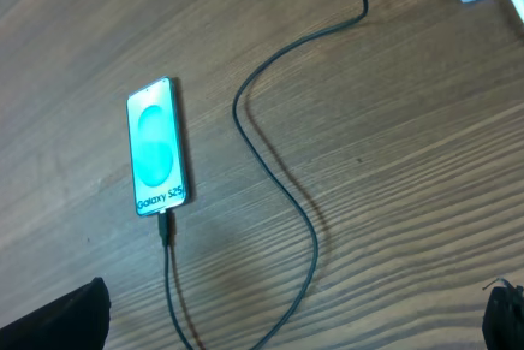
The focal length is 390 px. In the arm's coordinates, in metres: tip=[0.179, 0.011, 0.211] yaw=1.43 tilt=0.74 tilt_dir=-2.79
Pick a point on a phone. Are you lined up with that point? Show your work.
Phone: at (153, 119)
Going straight down, the gripper lands at: (415, 264)
Error right in the picture ≈ -0.272 m
Error up in the picture ≈ 0.147 m
Picture right, in the arm's axes = (cos(yaw), sin(yaw)) = (cos(1.43), sin(1.43)) = (0.140, 0.990)
Picture up, in the arm's axes = (-sin(yaw), cos(yaw)) = (-0.990, 0.140)
Move = error right * picture right + error up * picture up = -0.272 * (0.140, 0.990) + 0.147 * (-0.990, 0.140) = (-0.184, -0.249) m
New position = tip + move = (0.179, 0.011) + (-0.184, -0.249) = (-0.005, -0.238) m
Length of the move = sqrt((-0.184)^2 + (-0.249)^2) = 0.310 m
Lined up (within 0.02 m)? 0.310 >= 0.02, so no
